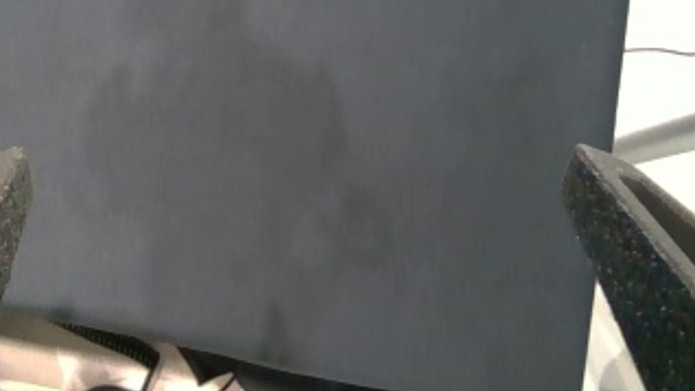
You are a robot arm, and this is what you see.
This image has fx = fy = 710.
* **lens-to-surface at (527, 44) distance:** 0.414 m
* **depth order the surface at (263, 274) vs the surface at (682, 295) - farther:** the surface at (263, 274)
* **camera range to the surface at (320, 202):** 0.363 m
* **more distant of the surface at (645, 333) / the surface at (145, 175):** the surface at (145, 175)
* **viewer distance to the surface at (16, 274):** 0.308 m
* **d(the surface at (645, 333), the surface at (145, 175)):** 0.268 m
